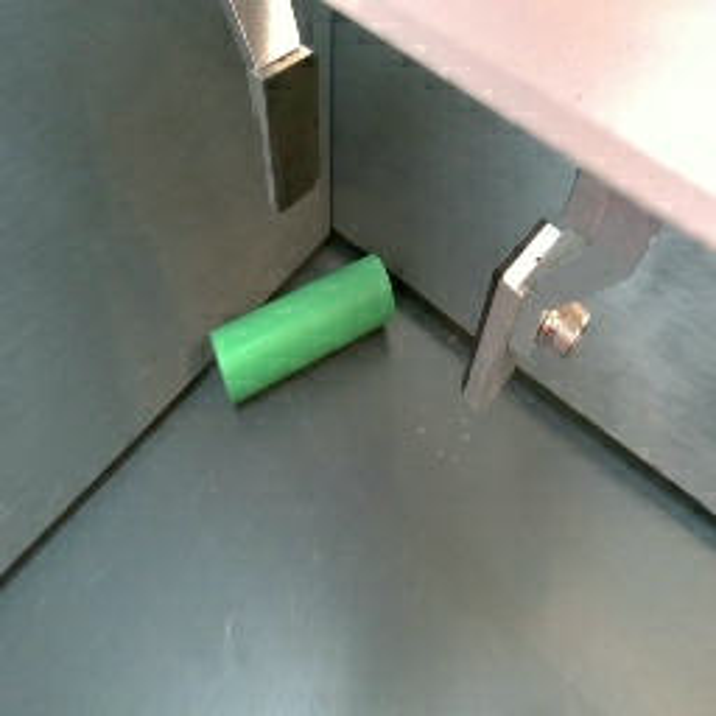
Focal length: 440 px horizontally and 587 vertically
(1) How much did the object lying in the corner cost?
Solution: I can't tell its price from a photo.
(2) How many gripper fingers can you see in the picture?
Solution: Two gripper fingers are visible.
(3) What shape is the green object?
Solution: A cylinder.
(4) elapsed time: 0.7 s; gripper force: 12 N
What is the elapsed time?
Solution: The elapsed time is 0.7 s.
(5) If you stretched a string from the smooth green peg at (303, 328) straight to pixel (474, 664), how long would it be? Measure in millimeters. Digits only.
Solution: 145
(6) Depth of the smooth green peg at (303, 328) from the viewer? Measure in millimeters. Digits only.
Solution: 237
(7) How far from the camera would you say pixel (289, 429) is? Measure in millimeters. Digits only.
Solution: 239
